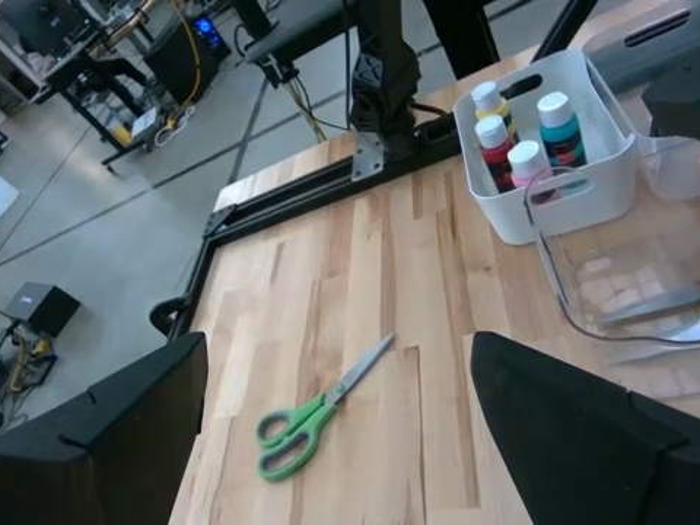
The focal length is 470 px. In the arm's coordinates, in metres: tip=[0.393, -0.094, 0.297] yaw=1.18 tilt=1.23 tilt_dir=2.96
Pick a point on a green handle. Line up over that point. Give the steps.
Green handle: pixel (280, 465)
Spot straight below the gripper: below the picture
Offset right in the picture ≈ -0.223 m
Offset up in the picture ≈ 0.143 m
Picture right, in the arm's axes = (cos(yaw), sin(yaw)) = (cos(1.18), sin(1.18)) = (0.381, 0.925)
Picture up, in the arm's axes = (-sin(yaw), cos(yaw)) = (-0.925, 0.381)
Move = offset right * picture right + offset up * picture up = -0.223 * (0.381, 0.925) + 0.143 * (-0.925, 0.381) = (-0.217, -0.152) m
Goal = tip + move = (0.393, -0.094) + (-0.217, -0.152) = (0.176, -0.246) m
Length of the move = sqrt((-0.217)^2 + (-0.152)^2) = 0.265 m
Lined up already (within 0.02 m)? 0.265 >= 0.02, so no
